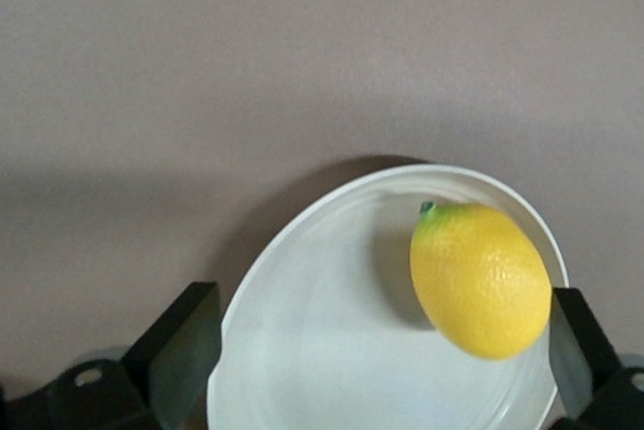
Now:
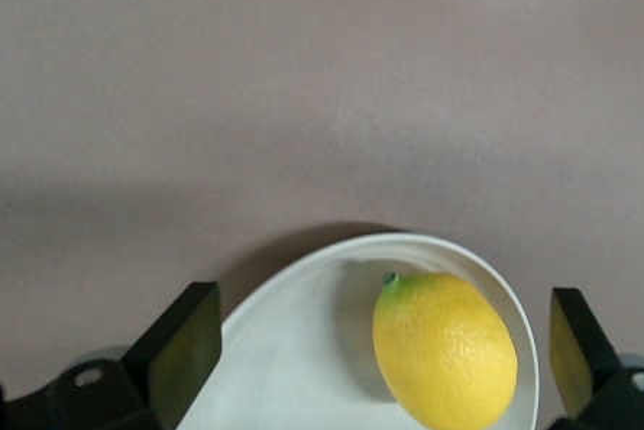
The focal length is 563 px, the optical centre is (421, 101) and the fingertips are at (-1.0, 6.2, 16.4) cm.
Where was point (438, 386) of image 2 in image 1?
[475, 309]
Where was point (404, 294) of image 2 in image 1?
[441, 221]
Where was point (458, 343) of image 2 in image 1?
[494, 268]
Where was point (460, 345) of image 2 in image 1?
[497, 270]
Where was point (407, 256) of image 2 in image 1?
[442, 190]
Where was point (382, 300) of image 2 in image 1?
[420, 227]
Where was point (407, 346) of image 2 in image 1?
[444, 271]
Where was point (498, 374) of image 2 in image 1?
[533, 299]
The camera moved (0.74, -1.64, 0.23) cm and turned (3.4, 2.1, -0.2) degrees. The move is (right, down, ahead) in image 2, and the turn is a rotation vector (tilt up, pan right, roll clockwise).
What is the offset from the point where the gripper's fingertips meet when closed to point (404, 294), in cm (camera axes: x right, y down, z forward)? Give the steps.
Same point in image 1: (441, 221)
Lens distortion: small
With the camera's turn undone = (441, 221) rotated by (-3.4, -2.1, 0.2) degrees = (420, 256)
Shift in y = 256 - 294 = -38 px
Pixels from centre = 256 - 101 = 155 px
Depth = (focal length * move down - pixels from centre * move ahead) / shift = (563 * (-1.64) - 155 * 0.23) / (-38) = (-923.32 - 35.65) / (-38) = -958.97 / (-38) = 25.2 cm
Right of the camera = (x - centre x) * depth / focal length = (404 - 421) * 25.2 / 563 = -0.8 cm
Down from the camera = (y - centre y) * depth / focal length = (294 - 101) * 25.2 / 563 = 8.6 cm
From the fingertips = (right, down, depth) - fingertips = (-0.8, 8.6, 25.2) - (-1.0, 6.2, 16.4) = (0.2, 2.4, 8.8) cm
If I closed now, would that point be between the fingertips? no
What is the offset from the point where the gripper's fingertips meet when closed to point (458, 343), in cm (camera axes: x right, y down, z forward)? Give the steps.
Same point in image 1: (494, 268)
Lens distortion: small
With the camera's turn undone = (494, 268) rotated by (-3.4, -2.1, 0.2) degrees = (474, 304)
Shift in y = 304 - 343 = -39 px
Pixels from centre = 304 - 101 = 203 px
Depth = (focal length * move down - pixels from centre * move ahead) / shift = (563 * (-1.64) - 203 * 0.23) / (-39) = (-923.32 - 46.69) / (-39) = -970.01 / (-39) = 24.9 cm
Right of the camera = (x - centre x) * depth / focal length = (458 - 421) * 24.9 / 563 = 1.6 cm
Down from the camera = (y - centre y) * depth / focal length = (343 - 101) * 24.9 / 563 = 10.7 cm
From the fingertips = (right, down, depth) - fingertips = (1.6, 10.7, 24.9) - (-1.0, 6.2, 16.4) = (2.6, 4.5, 8.5) cm
If I closed now, would that point be between the fingertips? no
